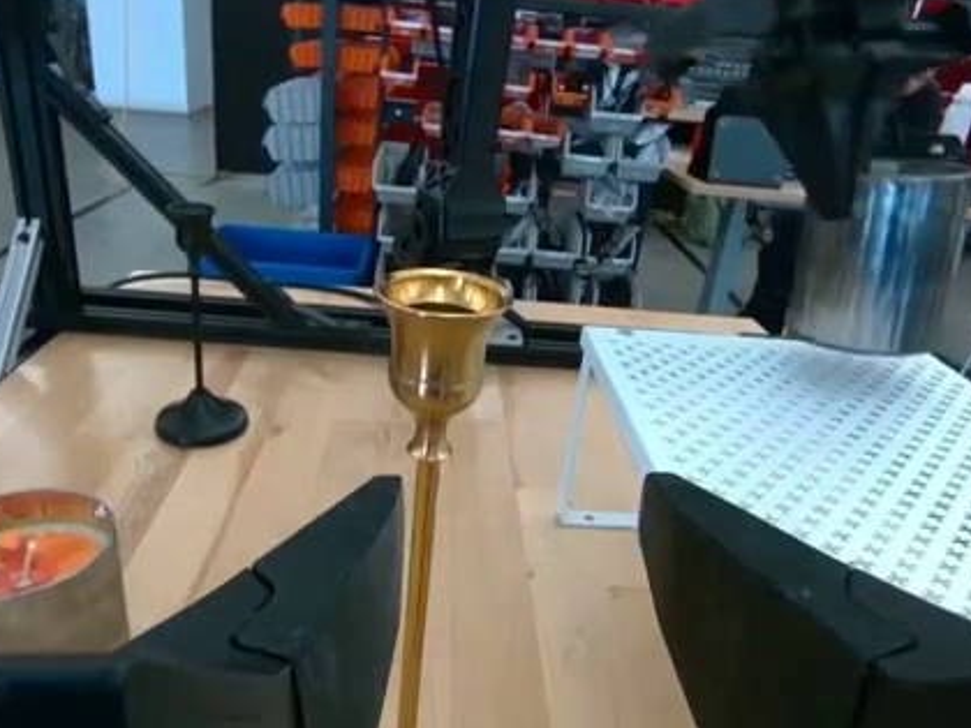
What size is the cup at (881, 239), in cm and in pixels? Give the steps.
Physical size ≈ 9.3 cm
Opposite edges: (863, 349), (895, 160)
Apparent size = √((895 − 863)² + (349 − 160)²) = 192 px
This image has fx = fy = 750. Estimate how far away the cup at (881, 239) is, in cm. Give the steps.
Depth = focal length × physical size ÷ apparent size = 750 × 9.3 ÷ 192 = 36.3 cm
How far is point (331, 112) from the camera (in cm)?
255.2
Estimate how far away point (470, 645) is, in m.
0.395
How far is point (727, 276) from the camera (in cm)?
266.8
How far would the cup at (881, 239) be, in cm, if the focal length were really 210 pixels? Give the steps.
Depth = focal length × physical size ÷ apparent size = 210 × 9.3 ÷ 192 = 10.2 cm
